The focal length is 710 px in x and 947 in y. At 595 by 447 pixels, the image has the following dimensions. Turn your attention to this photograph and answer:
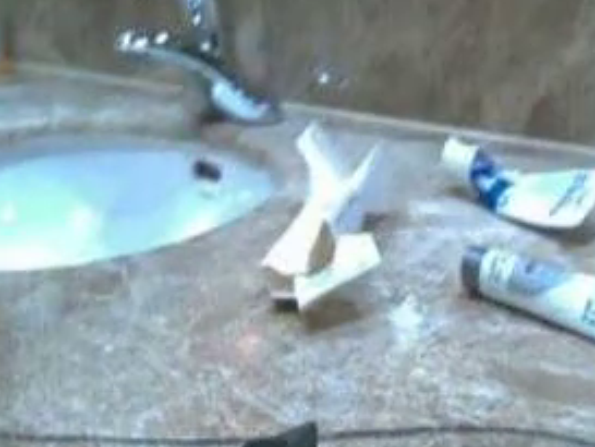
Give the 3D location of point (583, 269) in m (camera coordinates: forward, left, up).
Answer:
(0.430, -0.183, -0.022)

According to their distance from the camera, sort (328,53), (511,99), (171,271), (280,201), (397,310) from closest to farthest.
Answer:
(397,310) → (171,271) → (280,201) → (511,99) → (328,53)

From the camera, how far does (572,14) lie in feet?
2.059

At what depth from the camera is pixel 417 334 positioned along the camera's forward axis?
38.8cm

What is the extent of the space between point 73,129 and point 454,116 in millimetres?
465

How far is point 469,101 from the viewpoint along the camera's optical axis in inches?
28.36

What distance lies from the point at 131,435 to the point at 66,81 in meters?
0.867

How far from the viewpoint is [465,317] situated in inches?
15.64

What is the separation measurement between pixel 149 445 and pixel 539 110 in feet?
1.557

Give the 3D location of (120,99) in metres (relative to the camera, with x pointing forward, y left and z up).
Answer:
(1.008, 0.225, 0.123)

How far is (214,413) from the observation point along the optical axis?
13.73 inches

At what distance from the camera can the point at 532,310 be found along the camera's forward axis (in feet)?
1.254

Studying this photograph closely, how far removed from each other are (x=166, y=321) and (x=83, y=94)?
2.195ft

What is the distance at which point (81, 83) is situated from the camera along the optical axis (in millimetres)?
1110

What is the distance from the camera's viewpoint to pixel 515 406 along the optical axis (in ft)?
1.049

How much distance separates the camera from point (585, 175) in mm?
489

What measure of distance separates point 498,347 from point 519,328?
0.023 m

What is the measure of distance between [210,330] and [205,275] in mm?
69

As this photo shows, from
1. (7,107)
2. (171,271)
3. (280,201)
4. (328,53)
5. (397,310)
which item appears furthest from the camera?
(7,107)

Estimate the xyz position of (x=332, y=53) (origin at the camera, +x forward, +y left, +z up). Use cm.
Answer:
(83.8, -4.3, 14.9)

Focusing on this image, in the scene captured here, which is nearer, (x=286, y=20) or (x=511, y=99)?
(x=511, y=99)

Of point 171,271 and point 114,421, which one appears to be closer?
point 114,421
